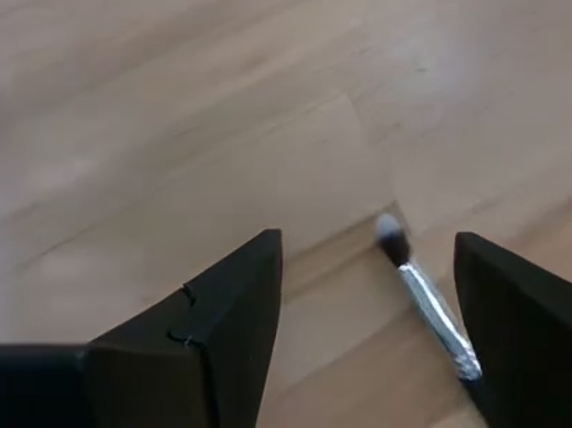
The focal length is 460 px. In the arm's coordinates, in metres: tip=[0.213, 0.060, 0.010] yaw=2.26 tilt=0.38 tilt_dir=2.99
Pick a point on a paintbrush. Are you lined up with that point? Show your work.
Paintbrush: at (426, 300)
Where the gripper would land: (359, 251)
Offset right in the image ≈ 0.020 m
Offset up in the image ≈ -0.015 m
Image right, in the arm's axes = (cos(yaw), sin(yaw)) = (cos(2.26), sin(2.26)) = (-0.636, 0.772)
Image up, in the arm's axes = (-sin(yaw), cos(yaw)) = (-0.772, -0.636)
Move = offset right × image right + offset up × image up = 0.020 × (-0.636, 0.772) + (-0.015) × (-0.772, -0.636) = (-0.001, 0.025) m
Goal = tip + move = (0.213, 0.060) + (-0.001, 0.025) = (0.212, 0.085) m
Length of the move = √((-0.001)² + 0.025²) = 0.025 m
Lined up (within 0.02 m)? 0.025 ≥ 0.02, so no
